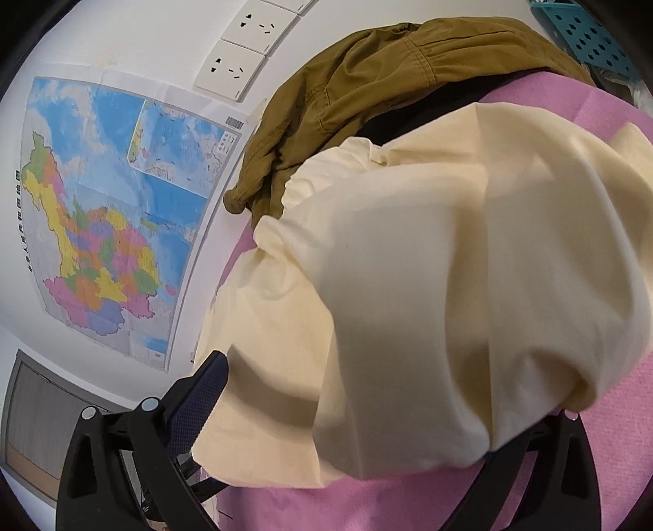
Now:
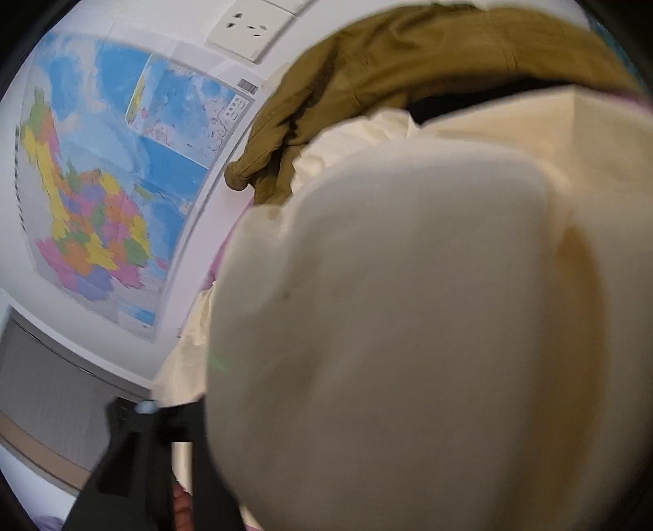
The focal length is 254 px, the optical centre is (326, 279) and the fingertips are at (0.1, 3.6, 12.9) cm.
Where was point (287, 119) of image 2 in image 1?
[272, 149]
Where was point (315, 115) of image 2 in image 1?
[295, 142]
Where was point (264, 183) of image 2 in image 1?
[260, 204]
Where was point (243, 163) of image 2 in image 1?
[240, 190]
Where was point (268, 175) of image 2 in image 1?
[263, 197]
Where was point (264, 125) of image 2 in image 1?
[254, 156]
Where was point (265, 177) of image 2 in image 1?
[260, 199]
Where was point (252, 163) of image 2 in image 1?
[249, 188]
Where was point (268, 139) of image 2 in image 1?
[259, 167]
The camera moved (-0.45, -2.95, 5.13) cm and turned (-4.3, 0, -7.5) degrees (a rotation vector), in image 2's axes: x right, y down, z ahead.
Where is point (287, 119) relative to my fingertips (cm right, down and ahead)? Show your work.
Match in image 1: (272, 149)
Lens distortion: too large to triangulate
Depth by eye ≈ 22.3 cm
Right of the camera ≈ -4.1 cm
Down from the camera ≈ -16.6 cm
From the fingertips = (right, down, depth) − fingertips = (-4.1, -16.6, 22.3) − (0.1, 3.6, 12.9) = (-4.2, -20.2, 9.4) cm
Between the fingers? no
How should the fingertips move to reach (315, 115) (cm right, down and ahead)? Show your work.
Match in image 1: (295, 142)
Lens distortion: too large to triangulate
Depth by eye ≈ 18.0 cm
Right of the camera ≈ -0.9 cm
Down from the camera ≈ -13.7 cm
From the fingertips = (right, down, depth) − fingertips = (-0.9, -13.7, 18.0) − (0.1, 3.6, 12.9) = (-1.0, -17.3, 5.1) cm
Between the fingers? no
